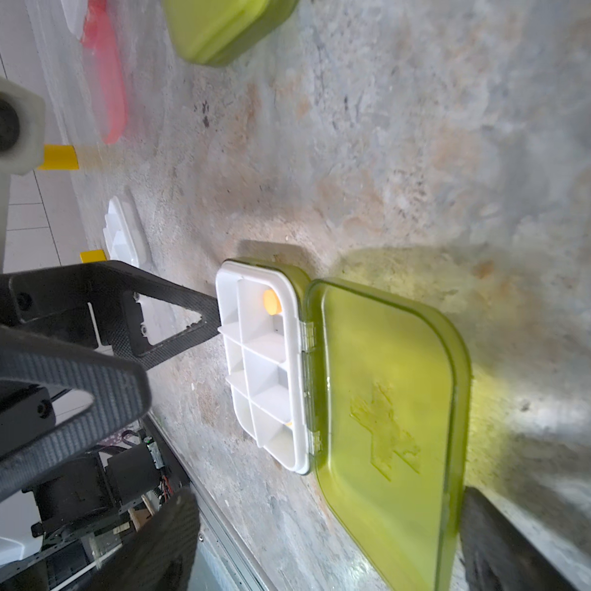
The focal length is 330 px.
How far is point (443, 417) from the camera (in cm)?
10.4
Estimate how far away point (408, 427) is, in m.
0.116
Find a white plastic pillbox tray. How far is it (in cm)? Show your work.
Pixel: (262, 337)
Endpoints: (254, 266), (270, 453)
Apparent size = √((270 − 254)² + (453 − 266)²) = 188 px
Actual size ≈ 9.5 cm
Depth = focal length × actual size ÷ apparent size = 330 × 9.5 ÷ 188 = 16.7 cm
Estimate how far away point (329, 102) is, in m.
0.112
